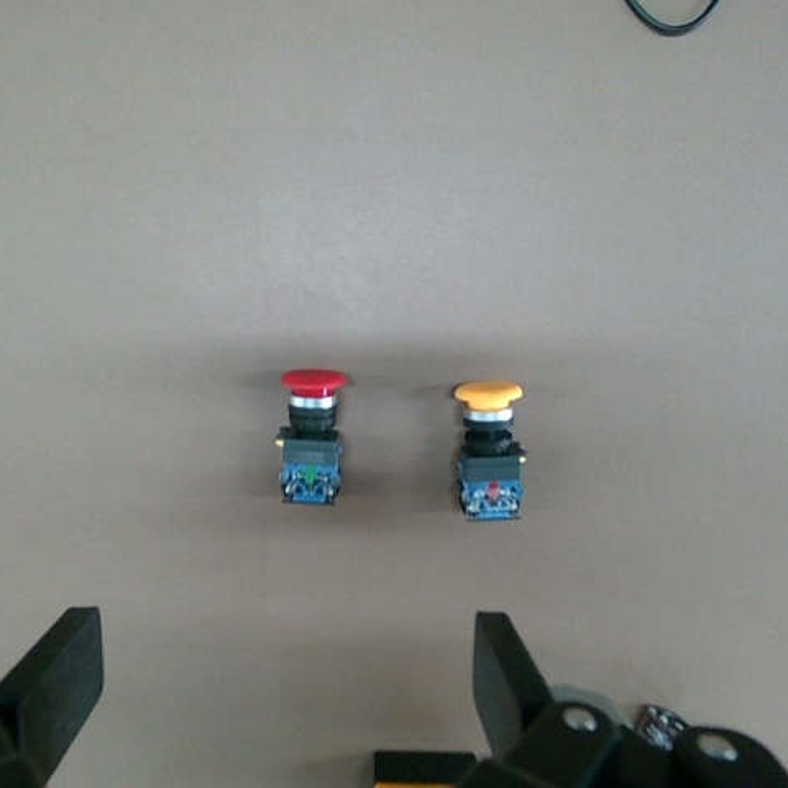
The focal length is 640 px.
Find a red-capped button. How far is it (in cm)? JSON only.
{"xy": [316, 384], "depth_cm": 36.8}
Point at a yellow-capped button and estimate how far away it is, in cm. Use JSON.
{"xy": [483, 394], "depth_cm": 36.7}
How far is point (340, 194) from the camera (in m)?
0.381
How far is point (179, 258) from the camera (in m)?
0.391
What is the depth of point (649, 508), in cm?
40.3
